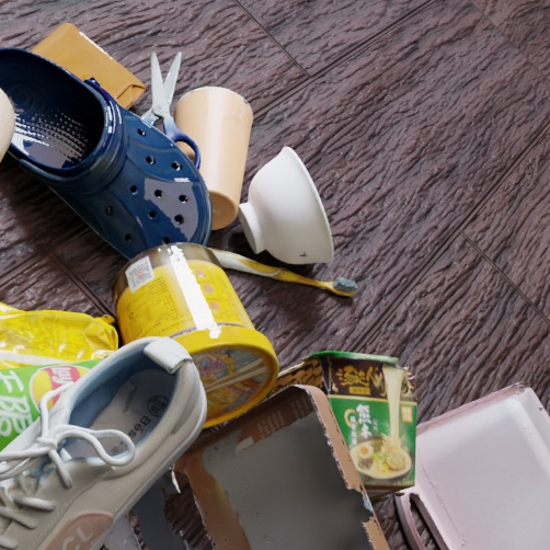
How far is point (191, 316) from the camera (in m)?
0.739
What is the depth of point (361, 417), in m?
0.775
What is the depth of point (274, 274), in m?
0.956
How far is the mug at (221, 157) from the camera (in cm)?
95.8
